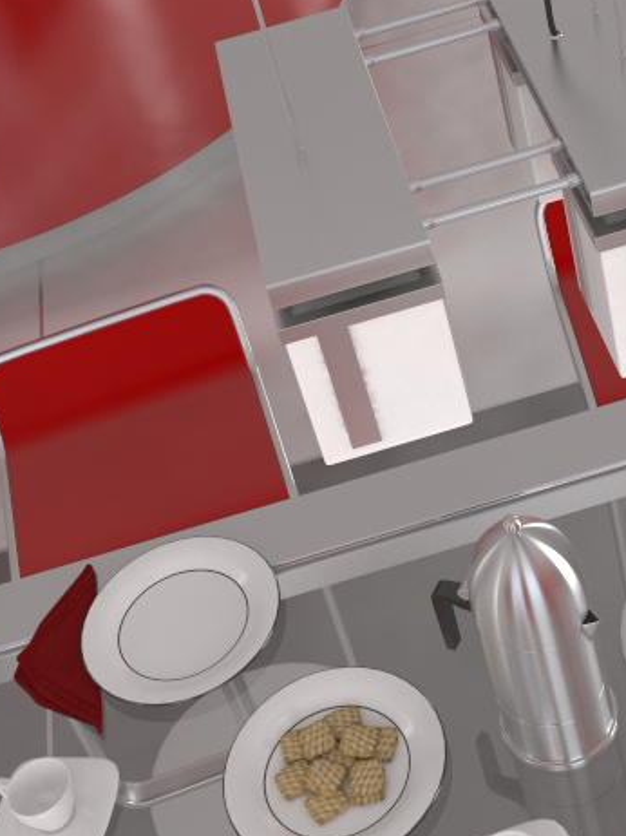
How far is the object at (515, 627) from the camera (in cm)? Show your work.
Endpoints: (493, 523), (572, 769)
Physical size ≈ 23.0 cm
Size in the image = √((572 − 493)² + (769 − 523)²) = 258 px
Focal length ≈ 1600 px
Distance from the camera = focal length × physical size ÷ size in the image = 1600 × 23.0 ÷ 258 = 142.6 cm
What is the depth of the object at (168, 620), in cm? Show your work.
Endpoints: (84, 620), (275, 620)
Physical size ≈ 20.1 cm
Size in the image = 275 − 84 = 191 px
Distance from the camera = focal length × physical size ÷ size in the image = 1600 × 20.1 ÷ 191 = 168.4 cm
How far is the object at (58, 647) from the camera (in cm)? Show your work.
Endpoints: (88, 564), (95, 731)
Physical size ≈ 17.6 cm
Size in the image = √((95 − 88)² + (731 − 564)²) = 167 px
Distance from the camera = focal length × physical size ÷ size in the image = 1600 × 17.6 ÷ 167 = 168.6 cm
